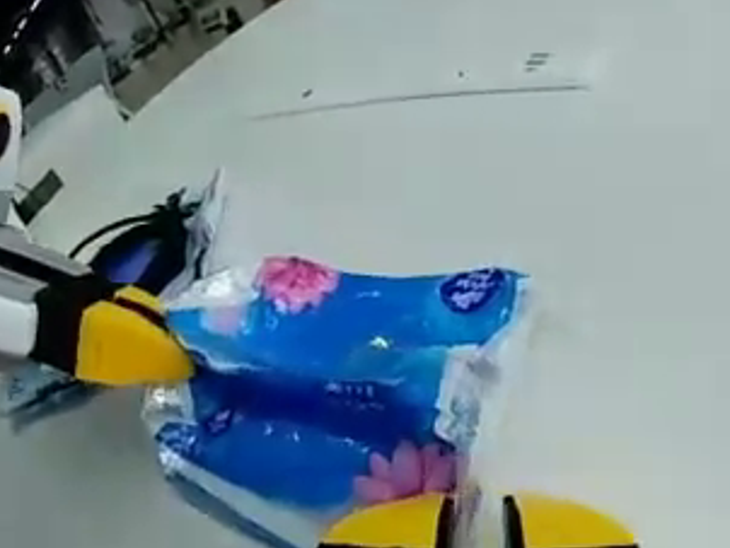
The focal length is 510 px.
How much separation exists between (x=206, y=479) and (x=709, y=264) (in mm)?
190

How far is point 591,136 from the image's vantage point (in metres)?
0.213

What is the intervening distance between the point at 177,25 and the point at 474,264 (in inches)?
212.19

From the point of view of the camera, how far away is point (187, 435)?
17.8 cm

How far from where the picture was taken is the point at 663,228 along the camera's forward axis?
6.28 inches

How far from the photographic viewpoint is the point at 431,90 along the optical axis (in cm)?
31.4

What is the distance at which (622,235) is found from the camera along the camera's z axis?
6.56 inches

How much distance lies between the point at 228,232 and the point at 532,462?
22.9 centimetres

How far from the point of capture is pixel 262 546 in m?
0.149

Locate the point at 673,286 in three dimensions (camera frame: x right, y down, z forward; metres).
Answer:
(0.098, 0.004, 0.142)

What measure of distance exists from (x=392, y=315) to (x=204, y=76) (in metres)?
0.671

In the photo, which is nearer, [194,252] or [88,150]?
[194,252]

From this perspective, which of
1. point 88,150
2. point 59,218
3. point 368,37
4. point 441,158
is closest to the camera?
point 441,158

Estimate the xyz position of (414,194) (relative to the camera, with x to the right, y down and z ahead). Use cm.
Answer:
(2.3, -3.8, 24.1)

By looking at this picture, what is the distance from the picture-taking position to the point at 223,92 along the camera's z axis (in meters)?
0.561

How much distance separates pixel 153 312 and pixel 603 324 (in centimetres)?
16.7

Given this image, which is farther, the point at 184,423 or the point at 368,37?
the point at 368,37

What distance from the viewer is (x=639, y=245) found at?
160 millimetres

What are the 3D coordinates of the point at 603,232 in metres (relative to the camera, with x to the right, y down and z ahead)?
(0.087, -0.015, 0.172)

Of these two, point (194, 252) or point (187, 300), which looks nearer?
point (187, 300)

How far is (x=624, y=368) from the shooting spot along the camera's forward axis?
13.4 centimetres

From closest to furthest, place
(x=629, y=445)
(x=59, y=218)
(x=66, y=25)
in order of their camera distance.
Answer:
(x=629, y=445) < (x=59, y=218) < (x=66, y=25)

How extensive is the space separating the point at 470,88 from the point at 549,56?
5.6 centimetres
